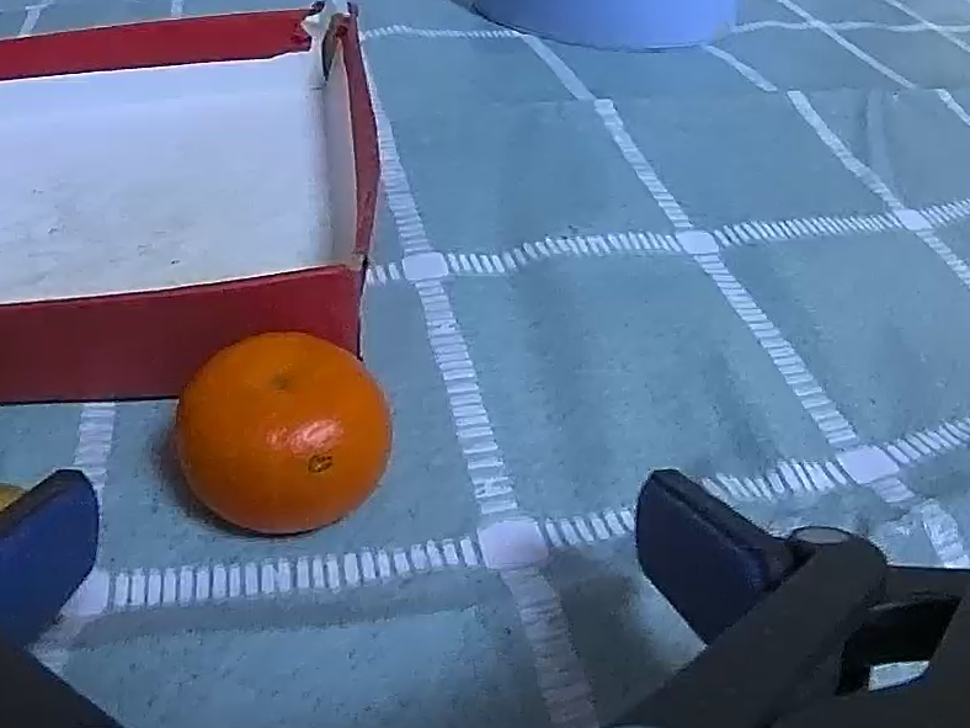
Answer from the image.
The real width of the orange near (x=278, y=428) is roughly 0.044m.
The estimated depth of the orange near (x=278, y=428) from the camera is 0.177m.
